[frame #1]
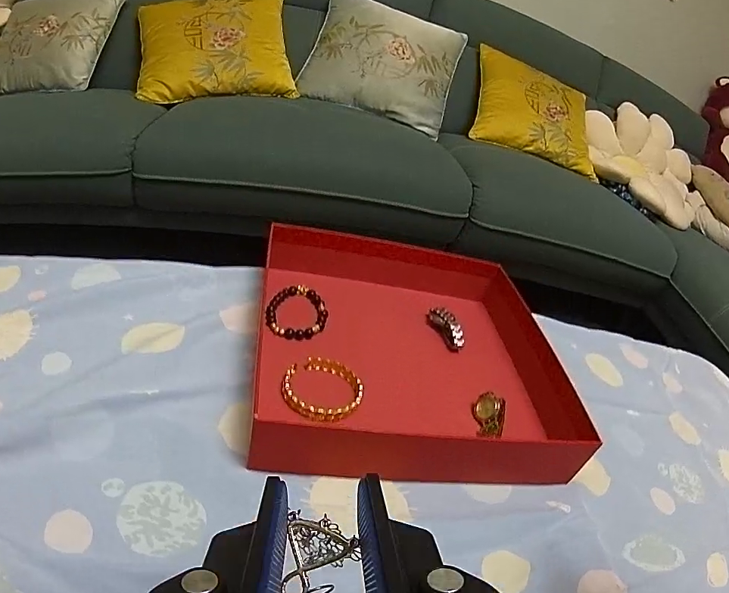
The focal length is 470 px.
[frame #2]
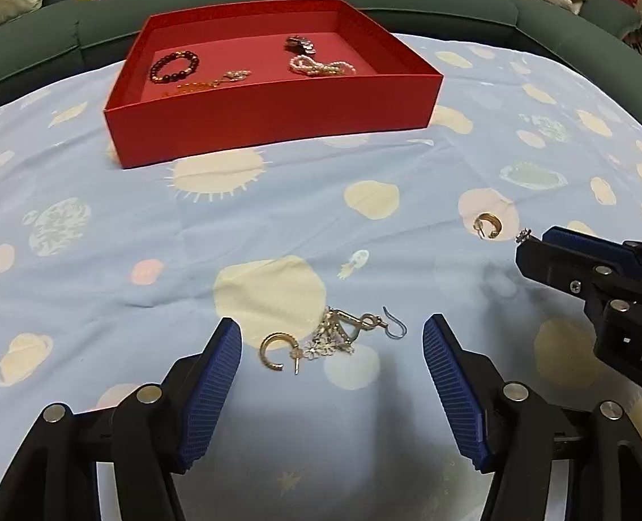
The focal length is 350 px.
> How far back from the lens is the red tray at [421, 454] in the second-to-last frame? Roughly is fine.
27 centimeters
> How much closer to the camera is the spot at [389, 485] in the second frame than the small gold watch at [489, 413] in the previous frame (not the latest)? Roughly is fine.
23 centimeters
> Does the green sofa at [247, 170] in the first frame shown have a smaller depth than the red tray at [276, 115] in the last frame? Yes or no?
No
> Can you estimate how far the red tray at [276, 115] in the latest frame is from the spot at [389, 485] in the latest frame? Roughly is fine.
22 centimeters
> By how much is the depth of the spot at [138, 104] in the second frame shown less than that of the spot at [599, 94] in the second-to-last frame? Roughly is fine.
136 centimeters
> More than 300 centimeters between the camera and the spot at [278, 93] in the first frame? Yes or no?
No
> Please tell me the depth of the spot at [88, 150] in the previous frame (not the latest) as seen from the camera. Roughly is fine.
79 centimeters
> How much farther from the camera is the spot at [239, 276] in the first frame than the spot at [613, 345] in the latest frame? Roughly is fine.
36 centimeters
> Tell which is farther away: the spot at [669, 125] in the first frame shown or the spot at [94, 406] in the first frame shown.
The spot at [669, 125] in the first frame shown
